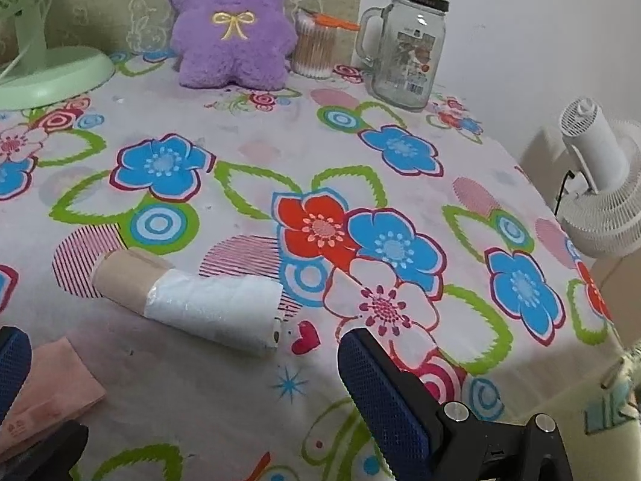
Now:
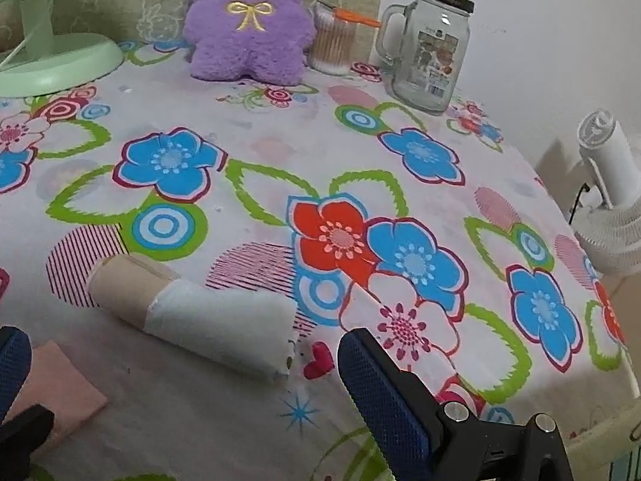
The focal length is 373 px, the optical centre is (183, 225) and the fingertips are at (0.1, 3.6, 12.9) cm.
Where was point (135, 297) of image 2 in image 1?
[135, 287]
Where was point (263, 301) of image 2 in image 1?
[251, 286]
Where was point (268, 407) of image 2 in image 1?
[260, 380]
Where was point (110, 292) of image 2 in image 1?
[111, 283]
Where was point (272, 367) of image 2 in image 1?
[262, 342]
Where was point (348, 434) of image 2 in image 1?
[336, 403]
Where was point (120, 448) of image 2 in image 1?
[127, 422]
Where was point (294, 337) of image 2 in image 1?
[281, 315]
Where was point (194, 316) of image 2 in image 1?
[190, 302]
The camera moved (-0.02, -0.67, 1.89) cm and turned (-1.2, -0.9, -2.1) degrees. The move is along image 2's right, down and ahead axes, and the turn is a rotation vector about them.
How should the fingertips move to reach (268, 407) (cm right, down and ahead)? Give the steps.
Match in image 1: (260, 380)
Lens distortion: too large to triangulate
Depth ≈ 13.6 cm
Right of the camera ≈ 3.5 cm
Down from the camera ≈ 7.4 cm
Offset = (right, down, depth) - fingertips = (3.5, 7.4, 13.6) - (0.1, 3.6, 12.9) = (3.4, 3.8, 0.7) cm
If I closed now, would that point be between the fingertips? no
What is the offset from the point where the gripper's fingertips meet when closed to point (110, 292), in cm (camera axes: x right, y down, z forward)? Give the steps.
Match in image 1: (111, 283)
Lens distortion: small
With the camera's turn undone = (111, 283) rotated by (1.2, 0.9, 2.1) degrees = (115, 272)
Parallax in y = 272 - 292 = -20 px
Pixels from centre = 272 - 225 = 47 px
Depth = (focal length × move down - pixels from centre × move ahead) / parallax = (373 × (-0.67) - 47 × 1.89) / (-20) = (-249.91 - 88.83) / (-20) = -338.74 / (-20) = 16.9 cm
Right of the camera = (x - centre x) × depth / focal length = (110 - 183) × 16.9 / 373 = -3.3 cm
Down from the camera = (y - centre y) × depth / focal length = (292 - 225) × 16.9 / 373 = 3.0 cm
Offset = (right, down, depth) - fingertips = (-3.3, 3.0, 16.9) - (0.1, 3.6, 12.9) = (-3.4, -0.6, 4.0) cm
If I closed now, would that point be between the fingertips? no
